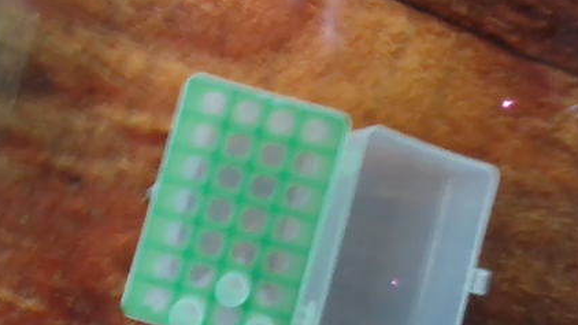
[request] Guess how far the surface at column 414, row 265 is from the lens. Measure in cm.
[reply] Close to 44.3cm.
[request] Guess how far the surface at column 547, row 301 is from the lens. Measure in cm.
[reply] Close to 45.0cm.
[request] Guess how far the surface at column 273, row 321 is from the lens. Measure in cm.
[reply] Close to 30.3cm.
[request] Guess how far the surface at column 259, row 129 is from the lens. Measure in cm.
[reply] Close to 30.9cm.
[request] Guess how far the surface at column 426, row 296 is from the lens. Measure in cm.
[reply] Close to 43.0cm.
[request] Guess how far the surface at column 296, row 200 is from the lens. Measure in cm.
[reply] Close to 30.8cm.
